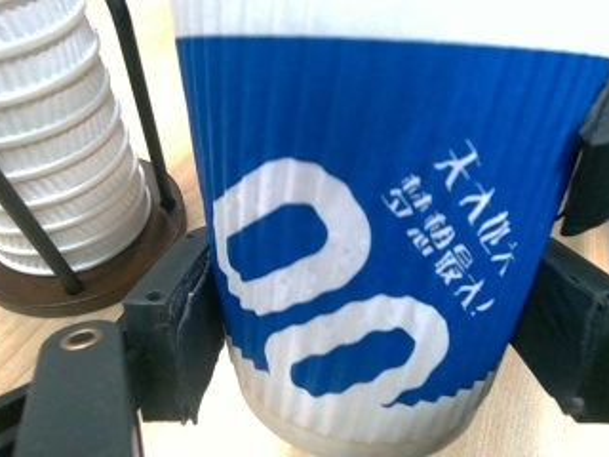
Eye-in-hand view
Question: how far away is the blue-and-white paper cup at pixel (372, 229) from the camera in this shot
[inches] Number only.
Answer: 2.1

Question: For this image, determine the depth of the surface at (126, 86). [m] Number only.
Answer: 0.330

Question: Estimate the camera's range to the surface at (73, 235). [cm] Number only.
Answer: 18.4

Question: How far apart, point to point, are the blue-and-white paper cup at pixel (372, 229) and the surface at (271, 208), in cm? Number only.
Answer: 1.4

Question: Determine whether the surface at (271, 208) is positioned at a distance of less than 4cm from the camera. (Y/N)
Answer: N.

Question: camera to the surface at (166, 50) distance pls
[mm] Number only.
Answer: 371

